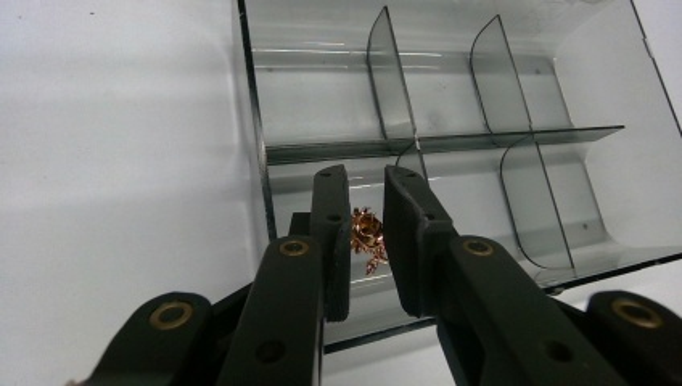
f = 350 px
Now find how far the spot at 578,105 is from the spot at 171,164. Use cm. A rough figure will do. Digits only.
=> 21
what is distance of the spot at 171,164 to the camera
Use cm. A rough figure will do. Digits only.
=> 13
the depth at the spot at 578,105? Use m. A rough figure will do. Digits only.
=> 0.19
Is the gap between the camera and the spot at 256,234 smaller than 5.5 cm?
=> No
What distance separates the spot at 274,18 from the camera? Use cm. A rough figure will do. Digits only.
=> 15
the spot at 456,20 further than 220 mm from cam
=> No
